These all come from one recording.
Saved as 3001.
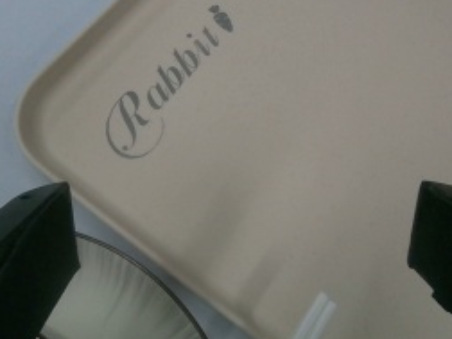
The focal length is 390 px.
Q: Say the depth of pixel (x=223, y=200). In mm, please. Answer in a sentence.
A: From where the picture was taken, pixel (x=223, y=200) is about 183 millimeters away.
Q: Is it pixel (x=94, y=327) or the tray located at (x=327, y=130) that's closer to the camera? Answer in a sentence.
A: Looking at pixel (x=94, y=327) and the tray located at (x=327, y=130), the camera sits closer to pixel (x=94, y=327).
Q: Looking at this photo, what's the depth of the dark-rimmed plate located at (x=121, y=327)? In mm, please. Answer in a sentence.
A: Looking through the camera, the dark-rimmed plate located at (x=121, y=327) is about 153 millimeters away.
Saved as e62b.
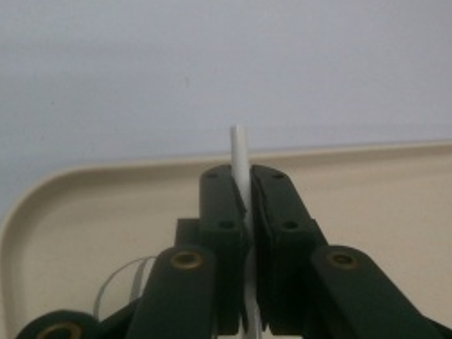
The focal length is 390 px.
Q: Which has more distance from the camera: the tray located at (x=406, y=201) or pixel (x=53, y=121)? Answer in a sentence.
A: Seen from the camera, of pixel (x=53, y=121) and the tray located at (x=406, y=201) the further one is the tray located at (x=406, y=201).
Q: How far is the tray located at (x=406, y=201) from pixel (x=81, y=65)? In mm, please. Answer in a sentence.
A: The direct distance between the tray located at (x=406, y=201) and pixel (x=81, y=65) works out to 202 millimeters.
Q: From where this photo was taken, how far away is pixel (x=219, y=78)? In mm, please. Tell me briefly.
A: The distance between the lens and pixel (x=219, y=78) is 224 millimeters.
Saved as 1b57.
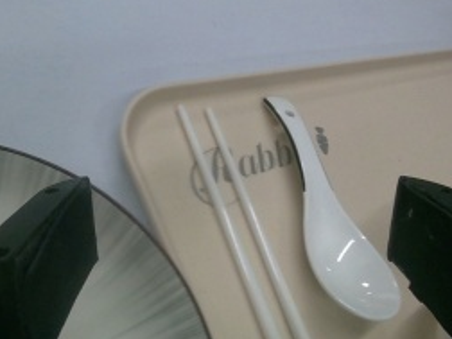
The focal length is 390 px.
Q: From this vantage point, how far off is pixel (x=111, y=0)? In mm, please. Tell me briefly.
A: Looking through the camera, pixel (x=111, y=0) is about 233 millimeters away.
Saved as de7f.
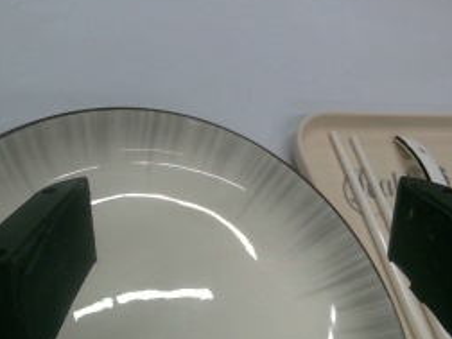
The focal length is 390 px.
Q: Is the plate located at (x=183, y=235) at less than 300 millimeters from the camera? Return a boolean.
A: True
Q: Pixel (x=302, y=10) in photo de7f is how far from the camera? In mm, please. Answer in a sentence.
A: The camera is separated from pixel (x=302, y=10) in photo de7f by 341 millimeters.
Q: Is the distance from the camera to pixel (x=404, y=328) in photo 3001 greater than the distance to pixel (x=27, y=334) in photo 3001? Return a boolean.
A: True
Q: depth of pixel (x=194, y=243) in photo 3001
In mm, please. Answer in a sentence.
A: Seen from the camera, pixel (x=194, y=243) in photo 3001 lies at a depth of 175 millimeters.
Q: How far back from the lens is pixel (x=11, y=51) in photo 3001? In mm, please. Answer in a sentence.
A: The camera sees pixel (x=11, y=51) in photo 3001 at a depth of 208 millimeters.
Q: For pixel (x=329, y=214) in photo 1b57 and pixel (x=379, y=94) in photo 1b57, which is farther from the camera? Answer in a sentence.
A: Ranking pixel (x=329, y=214) in photo 1b57 and pixel (x=379, y=94) in photo 1b57 by depth, the farther comes out as pixel (x=379, y=94) in photo 1b57.
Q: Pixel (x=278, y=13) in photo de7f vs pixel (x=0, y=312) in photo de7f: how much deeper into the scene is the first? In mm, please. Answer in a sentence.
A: Behind pixel (x=0, y=312) in photo de7f, at a greater camera distance, sits pixel (x=278, y=13) in photo de7f, by 264 millimeters.
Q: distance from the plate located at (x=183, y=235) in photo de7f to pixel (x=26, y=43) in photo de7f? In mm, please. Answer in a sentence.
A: The vector from the plate located at (x=183, y=235) in photo de7f to pixel (x=26, y=43) in photo de7f has a length of 135 millimeters.
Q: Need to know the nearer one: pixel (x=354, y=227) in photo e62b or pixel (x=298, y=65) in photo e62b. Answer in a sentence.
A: The nearer to the camera, of pixel (x=354, y=227) in photo e62b and pixel (x=298, y=65) in photo e62b, is pixel (x=354, y=227) in photo e62b.
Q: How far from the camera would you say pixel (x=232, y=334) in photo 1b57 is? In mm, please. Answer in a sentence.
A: The camera sees pixel (x=232, y=334) in photo 1b57 at a depth of 161 millimeters.
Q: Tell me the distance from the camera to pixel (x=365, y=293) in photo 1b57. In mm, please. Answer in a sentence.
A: Judging by eye, pixel (x=365, y=293) in photo 1b57 is 188 millimeters from the camera.
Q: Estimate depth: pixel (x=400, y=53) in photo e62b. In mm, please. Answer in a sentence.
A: The z-distance from the camera to pixel (x=400, y=53) in photo e62b is 347 millimeters.
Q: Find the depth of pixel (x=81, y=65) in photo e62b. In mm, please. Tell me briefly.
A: Pixel (x=81, y=65) in photo e62b sits 184 millimeters from the camera.
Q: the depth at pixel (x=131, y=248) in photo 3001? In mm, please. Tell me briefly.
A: Pixel (x=131, y=248) in photo 3001 sits 173 millimeters from the camera.
